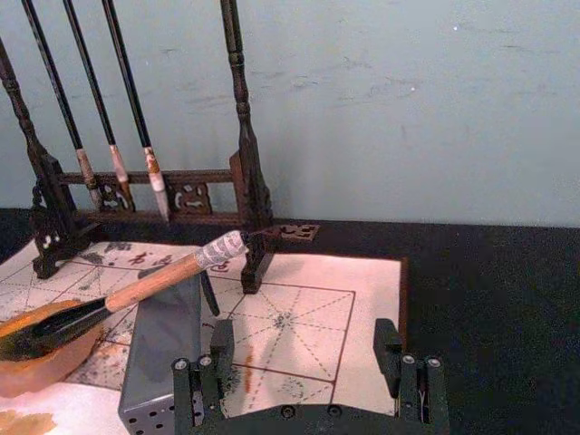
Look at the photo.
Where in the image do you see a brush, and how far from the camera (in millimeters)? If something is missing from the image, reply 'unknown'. <153, 284>, 234 mm
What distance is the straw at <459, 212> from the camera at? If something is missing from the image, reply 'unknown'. unknown
